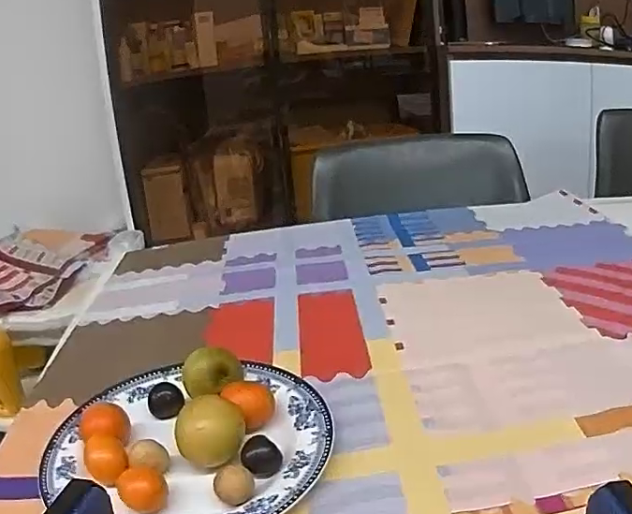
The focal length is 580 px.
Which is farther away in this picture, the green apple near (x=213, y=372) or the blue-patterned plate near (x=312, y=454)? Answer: The green apple.
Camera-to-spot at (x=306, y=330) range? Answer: 55.7 cm.
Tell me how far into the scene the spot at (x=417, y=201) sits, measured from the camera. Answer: 92.4 cm.
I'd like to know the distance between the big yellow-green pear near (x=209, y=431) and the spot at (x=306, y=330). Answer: 21.2 cm.
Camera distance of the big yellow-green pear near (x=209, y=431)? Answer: 35.8 cm.
